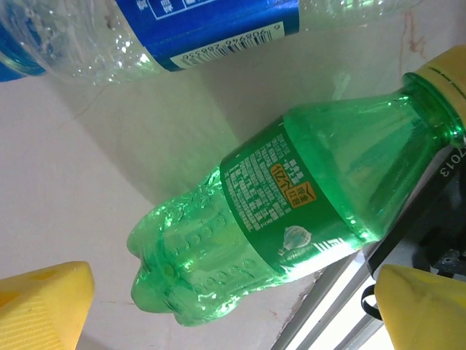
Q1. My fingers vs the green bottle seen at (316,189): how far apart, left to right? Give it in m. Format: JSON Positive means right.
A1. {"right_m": 0.026}

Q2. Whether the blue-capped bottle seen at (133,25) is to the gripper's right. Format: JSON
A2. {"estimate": false}

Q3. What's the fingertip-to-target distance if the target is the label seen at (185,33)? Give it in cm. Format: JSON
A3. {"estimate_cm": 7.4}

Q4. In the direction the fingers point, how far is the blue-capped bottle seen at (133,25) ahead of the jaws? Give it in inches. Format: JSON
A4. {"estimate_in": 0.5}

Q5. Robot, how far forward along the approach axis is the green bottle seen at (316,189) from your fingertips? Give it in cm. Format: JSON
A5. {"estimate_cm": 1.1}

